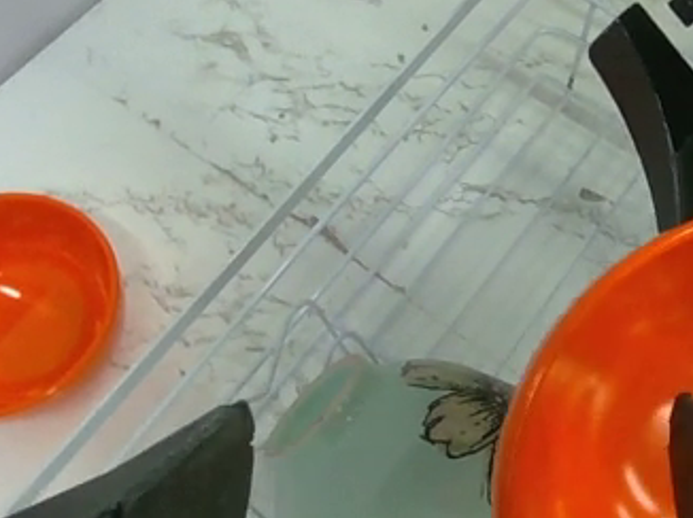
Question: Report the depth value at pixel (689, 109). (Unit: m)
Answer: 0.218 m.

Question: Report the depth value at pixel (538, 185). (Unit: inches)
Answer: 18.3 in.

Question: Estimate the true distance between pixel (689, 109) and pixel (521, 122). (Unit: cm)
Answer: 27.0 cm.

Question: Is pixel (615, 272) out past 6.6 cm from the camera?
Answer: Yes.

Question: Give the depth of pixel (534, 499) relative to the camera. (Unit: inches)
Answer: 6.4 in.

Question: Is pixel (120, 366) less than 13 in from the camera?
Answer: No.

